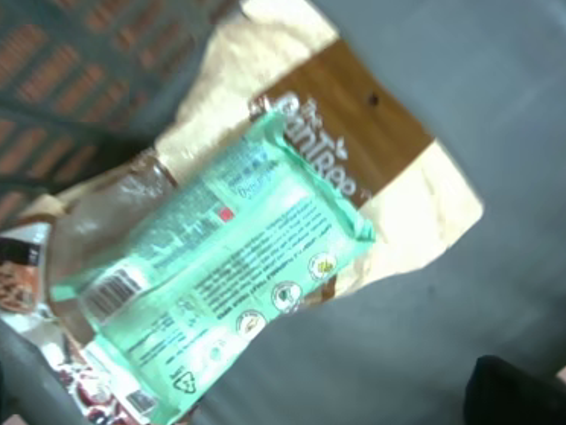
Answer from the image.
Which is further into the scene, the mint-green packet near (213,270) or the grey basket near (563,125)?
the grey basket
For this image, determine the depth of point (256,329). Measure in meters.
approximately 0.204 m
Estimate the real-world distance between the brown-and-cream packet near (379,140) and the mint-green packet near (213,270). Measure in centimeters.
approximately 9.7 cm
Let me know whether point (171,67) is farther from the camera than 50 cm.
no
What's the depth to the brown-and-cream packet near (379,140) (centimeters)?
approximately 23.3 cm
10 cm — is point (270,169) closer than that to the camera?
no
